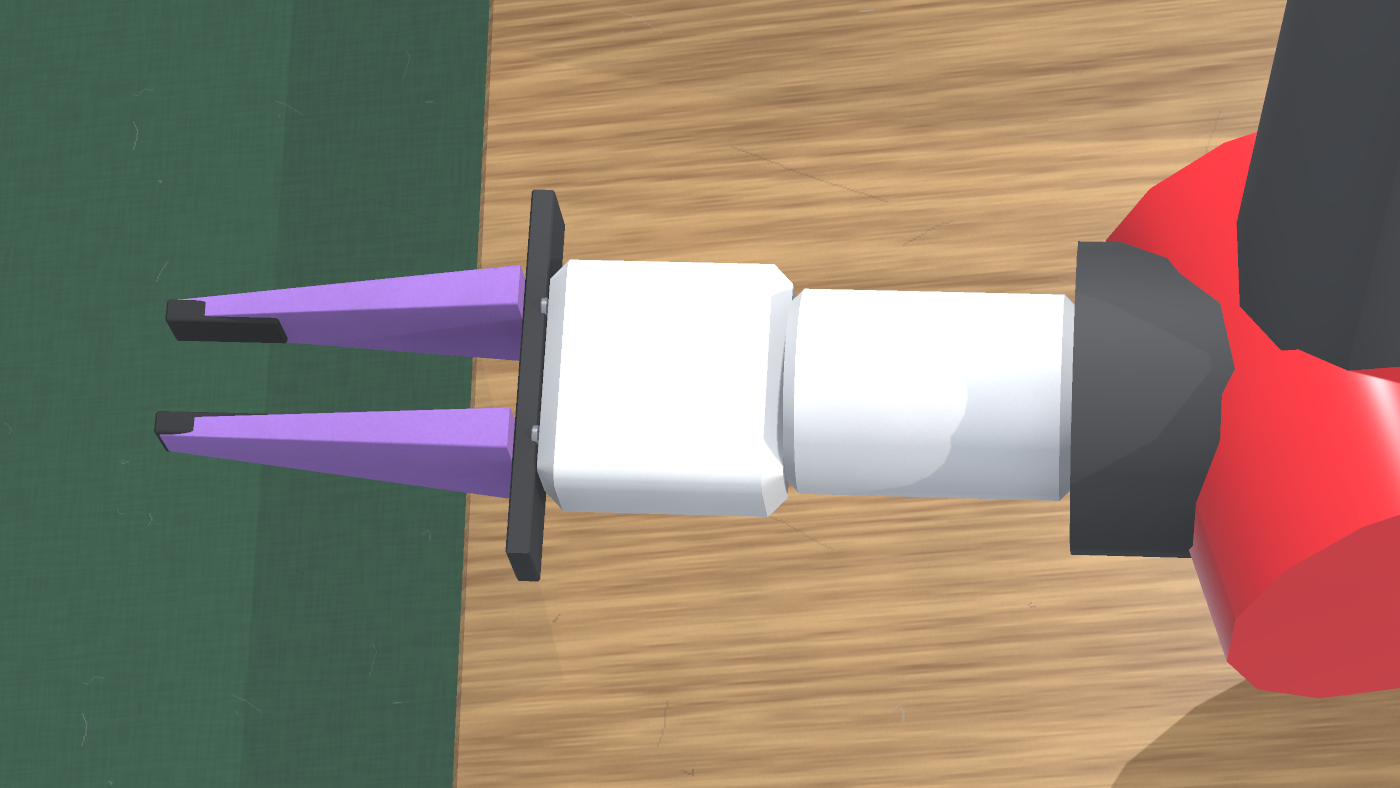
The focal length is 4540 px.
<question>Of the two, the spot at 59,69 and the spot at 878,470, which one is farther back? Tell me briefly.</question>
<answer>Looks like the spot at 59,69.</answer>
<question>Of the two, the spot at 16,310 and the spot at 1207,629, which one is farther back? Tell me briefly.</question>
<answer>Looks like the spot at 16,310.</answer>
<question>Of the two, the spot at 1146,149 and the spot at 731,372, which one is farther back? Tell me briefly.</question>
<answer>Looks like the spot at 1146,149.</answer>
